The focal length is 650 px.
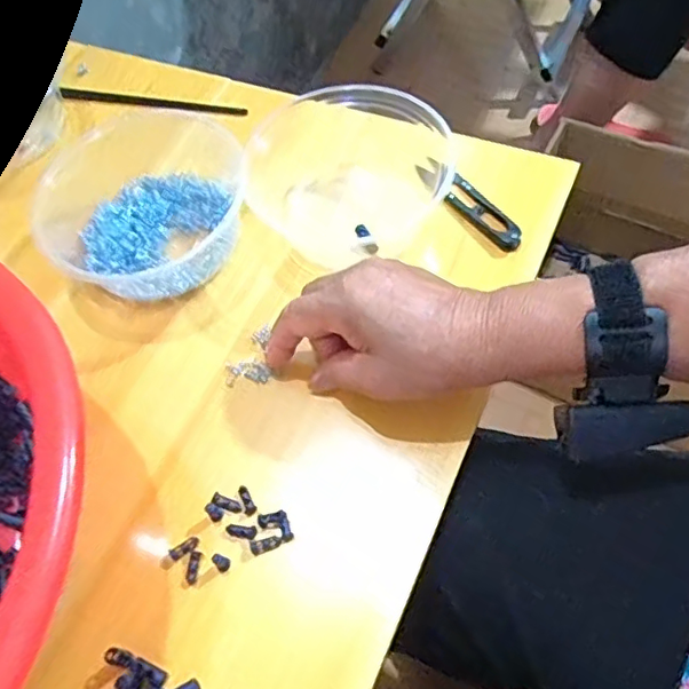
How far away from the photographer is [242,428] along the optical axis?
397 mm

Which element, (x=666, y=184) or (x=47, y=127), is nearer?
(x=47, y=127)

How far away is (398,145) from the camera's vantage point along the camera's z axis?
0.478 meters

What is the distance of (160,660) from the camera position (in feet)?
1.098

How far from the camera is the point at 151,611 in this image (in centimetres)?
35.0

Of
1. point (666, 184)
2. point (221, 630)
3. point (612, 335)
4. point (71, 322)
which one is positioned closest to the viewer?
point (612, 335)

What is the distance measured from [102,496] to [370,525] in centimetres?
16.0

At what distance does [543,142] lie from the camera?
112.4cm

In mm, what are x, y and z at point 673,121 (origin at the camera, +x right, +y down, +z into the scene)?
(565, -382, 1120)

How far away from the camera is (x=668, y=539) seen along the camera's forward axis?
33.9 cm

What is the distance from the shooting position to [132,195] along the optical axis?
18.83 inches

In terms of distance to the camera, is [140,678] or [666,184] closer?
[140,678]

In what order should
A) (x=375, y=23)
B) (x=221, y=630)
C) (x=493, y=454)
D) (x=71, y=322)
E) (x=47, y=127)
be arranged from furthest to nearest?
(x=375, y=23), (x=47, y=127), (x=71, y=322), (x=493, y=454), (x=221, y=630)

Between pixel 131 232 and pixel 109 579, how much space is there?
9.18 inches

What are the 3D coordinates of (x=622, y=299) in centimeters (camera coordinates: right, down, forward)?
(13.1, -2.1, 30.7)

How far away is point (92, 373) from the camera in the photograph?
0.428 m

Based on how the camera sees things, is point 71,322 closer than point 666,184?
Yes

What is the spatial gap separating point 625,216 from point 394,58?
560 mm

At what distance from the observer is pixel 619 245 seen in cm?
93.8

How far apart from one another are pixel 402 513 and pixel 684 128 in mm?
1051

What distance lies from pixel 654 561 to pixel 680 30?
860 millimetres

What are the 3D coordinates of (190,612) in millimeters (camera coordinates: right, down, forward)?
(-82, 142, 346)

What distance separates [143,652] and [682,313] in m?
0.315
